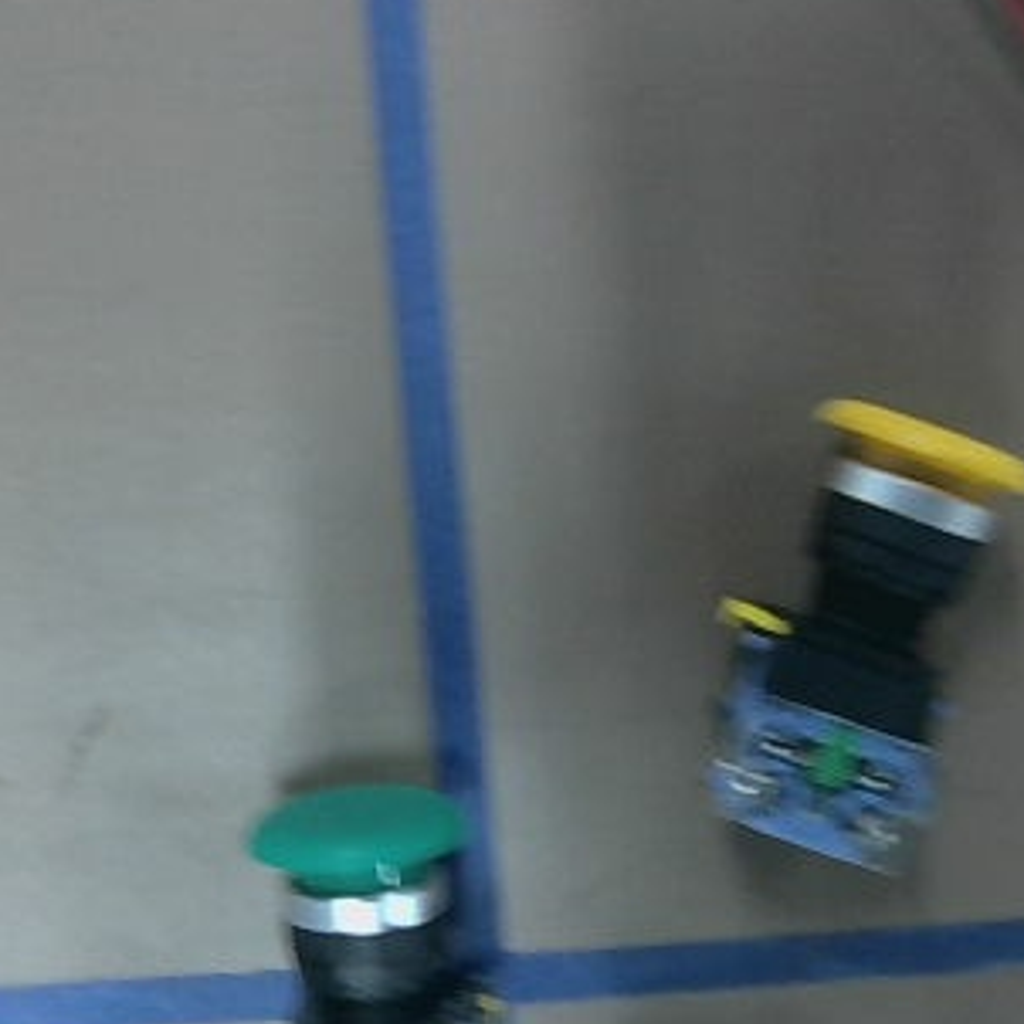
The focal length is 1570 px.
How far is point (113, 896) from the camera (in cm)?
29.8
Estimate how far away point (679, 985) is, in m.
0.306
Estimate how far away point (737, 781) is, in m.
0.275
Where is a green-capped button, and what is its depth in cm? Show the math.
Pixel: (367, 835)
Endpoints: (252, 852), (461, 829)
Size in the image = √((461 − 252)² + (852 − 829)²) = 210 px
Real size ≈ 3.6 cm
Distance = focal length × real size ÷ size in the image = 1570 × 3.6 ÷ 210 = 26.9 cm
